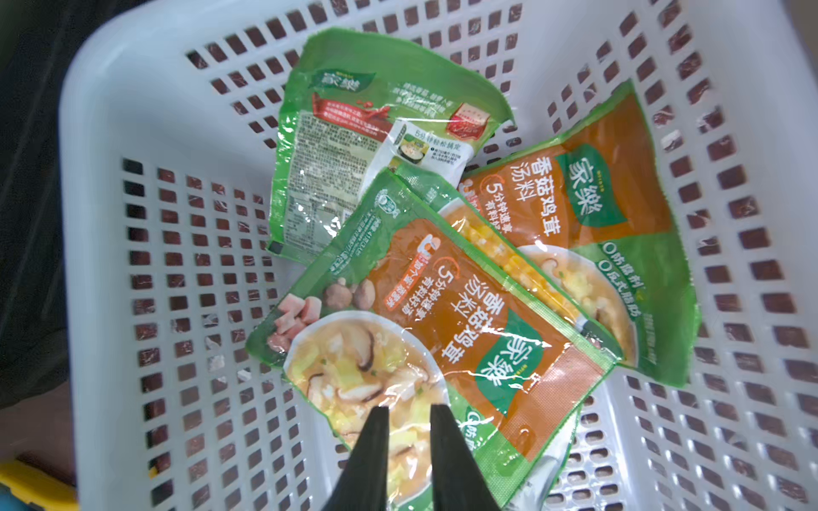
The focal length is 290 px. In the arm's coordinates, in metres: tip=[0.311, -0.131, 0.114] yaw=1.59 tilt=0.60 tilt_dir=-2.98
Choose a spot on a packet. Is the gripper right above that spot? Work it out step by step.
Packet: at (404, 325)
Where the gripper would land: (419, 371)
Error right in the picture ~ -0.009 m
Error up in the picture ~ 0.022 m
Picture right, in the arm's axes = (cos(yaw), sin(yaw)) = (cos(1.59), sin(1.59)) = (-0.019, 1.000)
Picture up, in the arm's axes = (-sin(yaw), cos(yaw)) = (-1.000, -0.019)
Move = error right * picture right + error up * picture up = -0.009 * (-0.019, 1.000) + 0.022 * (-1.000, -0.019) = (-0.022, -0.009) m
Goal = tip + move = (0.311, -0.131) + (-0.022, -0.009) = (0.289, -0.140) m
Distance to move = sqrt((-0.022)**2 + (-0.009)**2) = 0.024 m
Lined up (within 0.02 m)? 0.024 >= 0.02, so no
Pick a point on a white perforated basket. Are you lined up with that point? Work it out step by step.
White perforated basket: at (168, 109)
Where the gripper would land: (419, 371)
Error right in the picture ~ -0.126 m
Error up in the picture ~ 0.126 m
Picture right, in the arm's axes = (cos(yaw), sin(yaw)) = (cos(1.59), sin(1.59)) = (-0.019, 1.000)
Picture up, in the arm's axes = (-sin(yaw), cos(yaw)) = (-1.000, -0.019)
Move = error right * picture right + error up * picture up = -0.126 * (-0.019, 1.000) + 0.126 * (-1.000, -0.019) = (-0.124, -0.128) m
Goal = tip + move = (0.311, -0.131) + (-0.124, -0.128) = (0.187, -0.259) m
Distance to move = sqrt((-0.124)**2 + (-0.128)**2) = 0.178 m
Lined up (within 0.02 m)? 0.178 >= 0.02, so no
